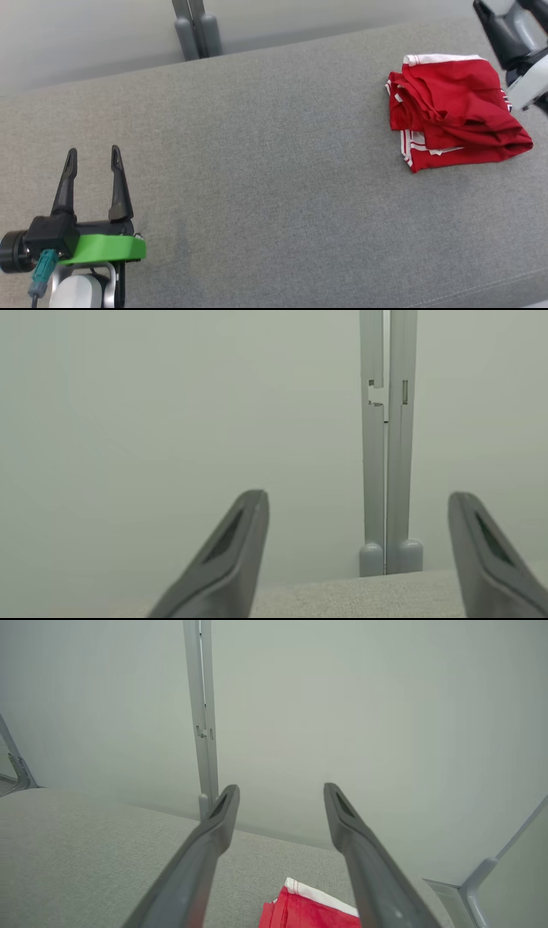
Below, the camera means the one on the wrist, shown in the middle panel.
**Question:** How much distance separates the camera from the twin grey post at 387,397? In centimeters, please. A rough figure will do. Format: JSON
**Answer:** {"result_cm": 64}

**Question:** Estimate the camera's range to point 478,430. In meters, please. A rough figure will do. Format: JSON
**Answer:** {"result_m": 0.64}

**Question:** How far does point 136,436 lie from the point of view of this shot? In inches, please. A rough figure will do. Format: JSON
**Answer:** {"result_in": 26}

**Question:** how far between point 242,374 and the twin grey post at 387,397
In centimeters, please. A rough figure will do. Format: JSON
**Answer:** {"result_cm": 21}

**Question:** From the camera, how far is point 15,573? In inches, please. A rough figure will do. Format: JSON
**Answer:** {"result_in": 29}

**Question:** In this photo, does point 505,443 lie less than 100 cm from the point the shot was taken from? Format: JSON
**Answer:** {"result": true}

